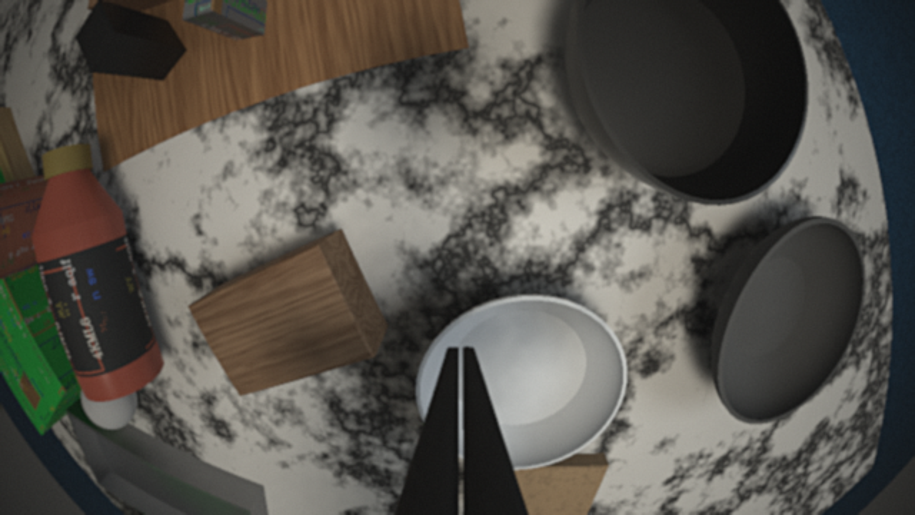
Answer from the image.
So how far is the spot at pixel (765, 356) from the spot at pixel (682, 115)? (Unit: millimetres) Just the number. 144
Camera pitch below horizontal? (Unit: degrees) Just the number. 74
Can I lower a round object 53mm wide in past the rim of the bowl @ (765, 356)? Yes
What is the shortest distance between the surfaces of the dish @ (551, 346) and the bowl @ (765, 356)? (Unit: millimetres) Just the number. 42
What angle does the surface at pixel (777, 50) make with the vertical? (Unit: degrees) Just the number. 4
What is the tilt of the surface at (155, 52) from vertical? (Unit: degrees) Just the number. 0
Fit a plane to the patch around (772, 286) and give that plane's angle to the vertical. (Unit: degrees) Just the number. 90
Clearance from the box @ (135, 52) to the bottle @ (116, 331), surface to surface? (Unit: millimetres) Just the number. 47
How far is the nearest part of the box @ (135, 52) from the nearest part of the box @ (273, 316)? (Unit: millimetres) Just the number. 109
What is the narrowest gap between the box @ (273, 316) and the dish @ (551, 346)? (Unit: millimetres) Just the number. 18
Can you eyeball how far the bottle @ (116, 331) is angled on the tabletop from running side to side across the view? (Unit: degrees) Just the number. 85
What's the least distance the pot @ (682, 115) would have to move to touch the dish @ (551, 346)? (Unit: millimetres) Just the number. 52
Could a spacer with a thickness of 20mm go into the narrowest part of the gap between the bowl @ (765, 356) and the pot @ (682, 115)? Yes
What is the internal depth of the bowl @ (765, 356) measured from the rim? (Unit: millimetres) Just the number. 28
